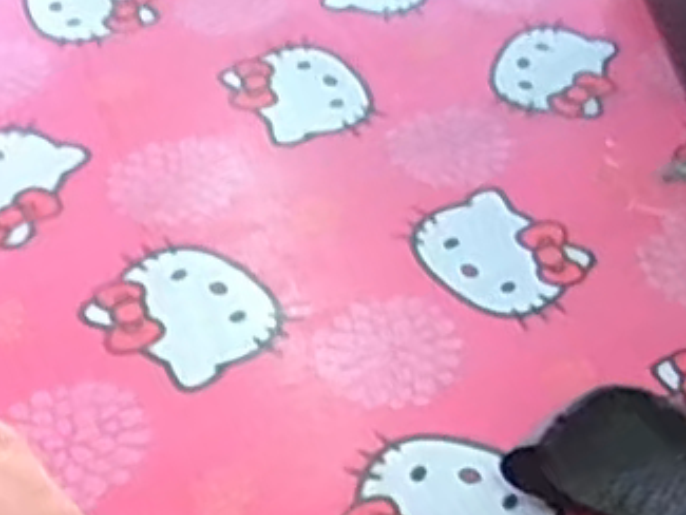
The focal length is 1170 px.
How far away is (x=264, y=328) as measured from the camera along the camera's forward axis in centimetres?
55.6

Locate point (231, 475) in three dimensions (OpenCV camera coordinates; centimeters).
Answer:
(-4.6, 9.1, 50.7)

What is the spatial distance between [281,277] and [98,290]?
0.09 meters

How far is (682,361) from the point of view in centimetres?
54.6

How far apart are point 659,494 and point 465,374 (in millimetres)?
104

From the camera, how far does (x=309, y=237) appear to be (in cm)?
59.2

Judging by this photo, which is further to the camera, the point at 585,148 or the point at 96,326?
the point at 585,148

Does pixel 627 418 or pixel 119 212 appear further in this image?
pixel 119 212

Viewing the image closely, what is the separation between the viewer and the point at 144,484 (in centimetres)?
50.5

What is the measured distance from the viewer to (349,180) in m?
0.62

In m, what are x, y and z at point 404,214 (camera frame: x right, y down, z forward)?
(0.032, -0.022, 0.606)

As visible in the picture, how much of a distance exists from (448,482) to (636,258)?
163 millimetres

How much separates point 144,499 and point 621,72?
14.67 inches

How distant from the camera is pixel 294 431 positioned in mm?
521

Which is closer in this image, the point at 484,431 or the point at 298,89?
the point at 484,431

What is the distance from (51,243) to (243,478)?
0.17m

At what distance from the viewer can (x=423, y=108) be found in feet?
2.17

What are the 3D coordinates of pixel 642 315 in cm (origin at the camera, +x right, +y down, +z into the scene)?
(14.5, 2.8, 56.4)

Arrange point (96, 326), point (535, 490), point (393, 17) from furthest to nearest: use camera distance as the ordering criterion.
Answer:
point (393, 17) > point (96, 326) > point (535, 490)

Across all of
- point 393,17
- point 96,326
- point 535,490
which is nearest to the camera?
point 535,490

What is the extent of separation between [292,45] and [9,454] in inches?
16.56

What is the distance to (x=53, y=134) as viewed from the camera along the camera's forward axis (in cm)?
64.2

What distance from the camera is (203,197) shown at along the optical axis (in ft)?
2.01
